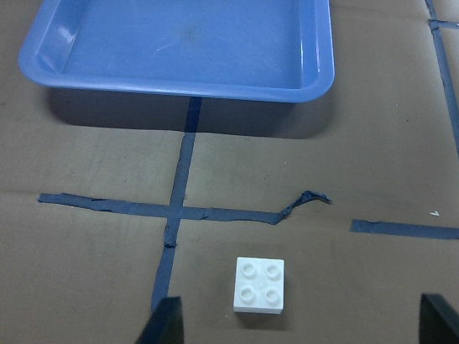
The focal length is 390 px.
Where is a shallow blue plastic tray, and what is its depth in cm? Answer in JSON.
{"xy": [232, 30], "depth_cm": 39.2}
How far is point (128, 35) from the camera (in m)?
0.378
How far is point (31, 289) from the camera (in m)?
0.258
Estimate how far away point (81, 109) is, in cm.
33.3
